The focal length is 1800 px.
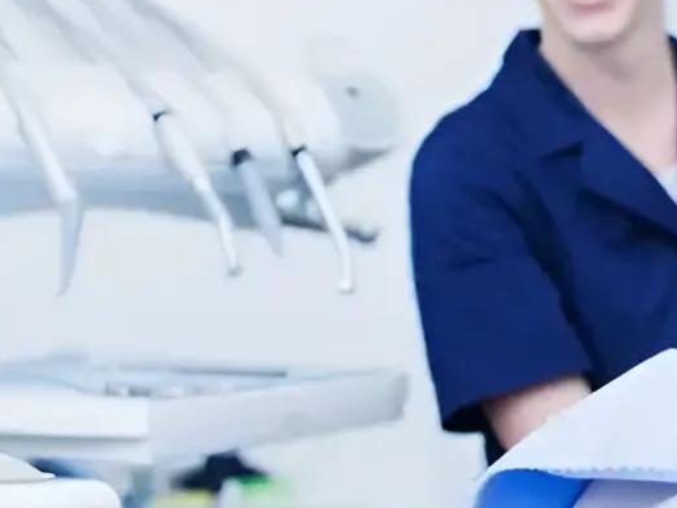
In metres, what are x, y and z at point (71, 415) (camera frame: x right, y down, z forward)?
(-0.22, 0.13, 1.50)

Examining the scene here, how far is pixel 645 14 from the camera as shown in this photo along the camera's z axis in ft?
5.42

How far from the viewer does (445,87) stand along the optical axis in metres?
1.69

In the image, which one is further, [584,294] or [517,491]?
[584,294]

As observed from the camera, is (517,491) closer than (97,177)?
Yes

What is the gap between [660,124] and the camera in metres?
1.64

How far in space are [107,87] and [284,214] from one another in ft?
0.64

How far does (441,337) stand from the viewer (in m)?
1.59

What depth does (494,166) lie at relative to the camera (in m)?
1.60

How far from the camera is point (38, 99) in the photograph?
60.9 inches

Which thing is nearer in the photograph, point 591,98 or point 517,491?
point 517,491

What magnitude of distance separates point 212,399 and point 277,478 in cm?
11

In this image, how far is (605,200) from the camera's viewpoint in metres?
1.58

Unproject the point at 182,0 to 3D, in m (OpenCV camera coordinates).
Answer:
(-0.14, -0.22, 1.60)

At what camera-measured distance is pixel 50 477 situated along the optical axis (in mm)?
1221

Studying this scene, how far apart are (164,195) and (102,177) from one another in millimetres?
57

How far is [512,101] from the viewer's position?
1634 millimetres

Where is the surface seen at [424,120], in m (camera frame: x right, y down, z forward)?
(0.08, -0.12, 1.68)

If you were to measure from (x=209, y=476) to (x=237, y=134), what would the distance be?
0.30 metres

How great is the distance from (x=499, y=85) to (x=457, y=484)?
367mm

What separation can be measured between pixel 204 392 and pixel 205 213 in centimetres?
16
